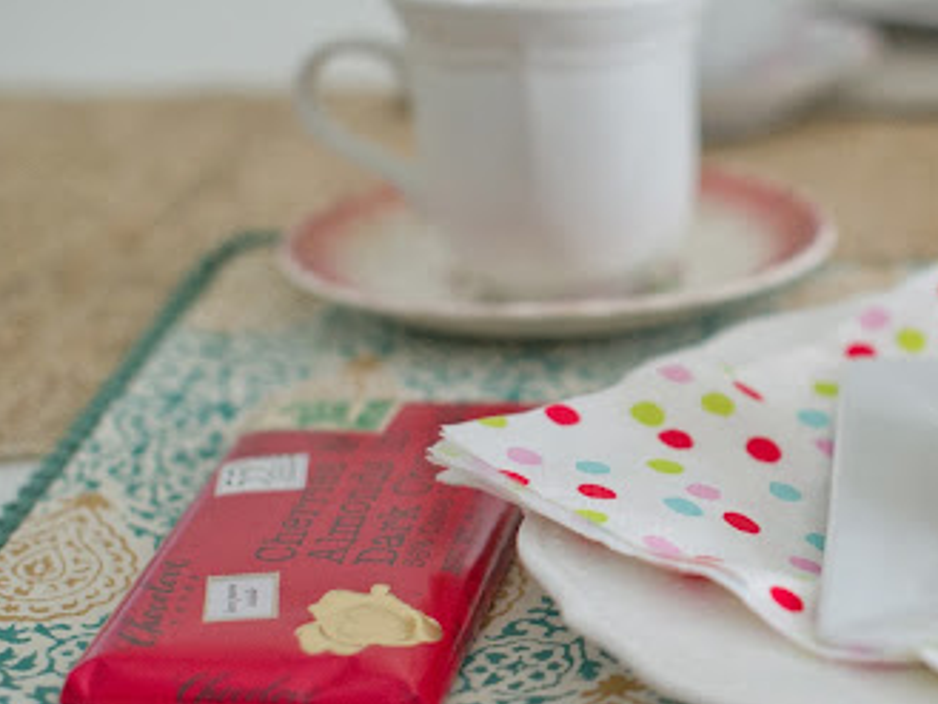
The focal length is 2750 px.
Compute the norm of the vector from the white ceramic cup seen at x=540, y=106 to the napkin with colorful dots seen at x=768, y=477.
approximately 16.0 cm
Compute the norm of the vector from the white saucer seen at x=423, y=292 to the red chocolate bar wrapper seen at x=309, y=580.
approximately 19.1 cm
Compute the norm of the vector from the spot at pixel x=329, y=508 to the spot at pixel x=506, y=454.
approximately 5.2 cm
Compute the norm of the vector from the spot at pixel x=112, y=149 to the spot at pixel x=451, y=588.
approximately 38.7 cm
